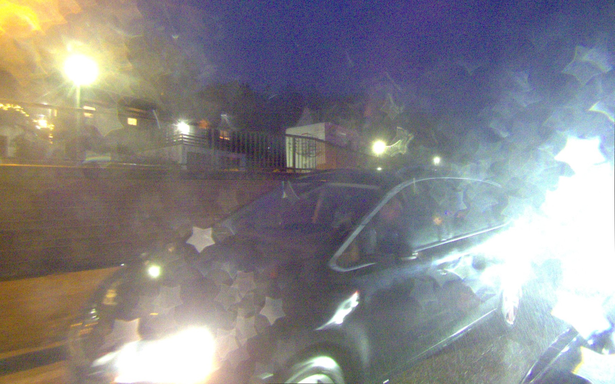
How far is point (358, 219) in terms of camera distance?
3519 millimetres

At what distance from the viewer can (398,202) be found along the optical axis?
9.56 feet

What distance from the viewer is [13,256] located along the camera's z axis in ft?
16.2

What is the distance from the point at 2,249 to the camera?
4844mm

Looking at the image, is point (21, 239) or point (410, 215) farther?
point (21, 239)

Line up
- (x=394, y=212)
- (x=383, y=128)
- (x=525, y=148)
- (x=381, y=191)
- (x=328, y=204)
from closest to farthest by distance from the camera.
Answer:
(x=381, y=191) → (x=394, y=212) → (x=328, y=204) → (x=525, y=148) → (x=383, y=128)

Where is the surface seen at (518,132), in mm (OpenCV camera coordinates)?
(19731, -4976, 29209)

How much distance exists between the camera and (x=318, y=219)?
12.7ft

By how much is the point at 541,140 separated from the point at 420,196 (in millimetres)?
27979

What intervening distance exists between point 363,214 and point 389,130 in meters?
65.8

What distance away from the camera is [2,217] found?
15.9 ft

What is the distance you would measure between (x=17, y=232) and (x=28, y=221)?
0.66 ft

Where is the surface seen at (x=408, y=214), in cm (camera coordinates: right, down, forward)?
(100, 24, 302)

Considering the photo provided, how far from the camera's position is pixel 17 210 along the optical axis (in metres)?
4.97

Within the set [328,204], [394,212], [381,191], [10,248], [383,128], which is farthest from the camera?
[383,128]

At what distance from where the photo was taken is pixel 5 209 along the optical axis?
16.0 feet

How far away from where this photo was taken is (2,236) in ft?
15.9

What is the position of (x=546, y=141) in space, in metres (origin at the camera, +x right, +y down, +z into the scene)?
(18.64, -3.43, 24.39)

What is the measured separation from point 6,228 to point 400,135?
225 ft

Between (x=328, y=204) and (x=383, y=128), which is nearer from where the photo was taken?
(x=328, y=204)

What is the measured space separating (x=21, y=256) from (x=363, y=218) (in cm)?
533

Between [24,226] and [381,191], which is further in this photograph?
[24,226]

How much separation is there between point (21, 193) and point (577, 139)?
235 feet
